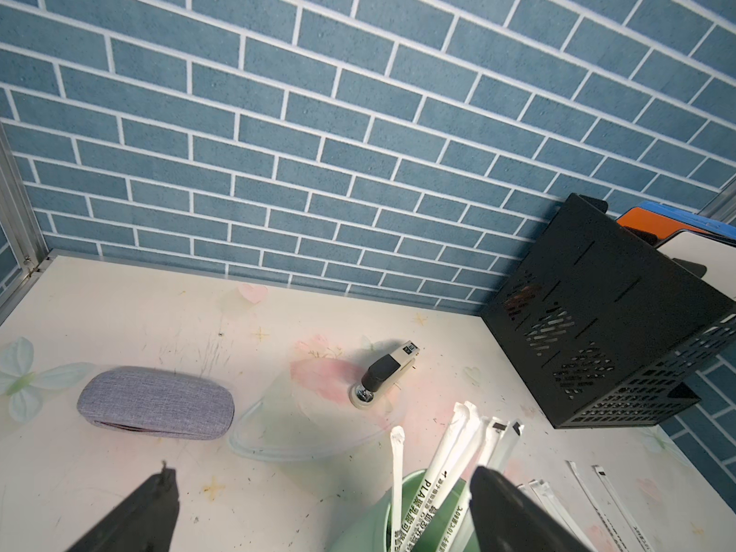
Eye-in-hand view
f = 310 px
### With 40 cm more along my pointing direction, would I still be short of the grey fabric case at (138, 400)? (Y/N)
N.

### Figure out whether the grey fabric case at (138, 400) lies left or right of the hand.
Left.

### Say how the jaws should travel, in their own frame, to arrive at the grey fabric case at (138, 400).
Left: 20.1 cm, down: 15.9 cm, forward: 19.7 cm.

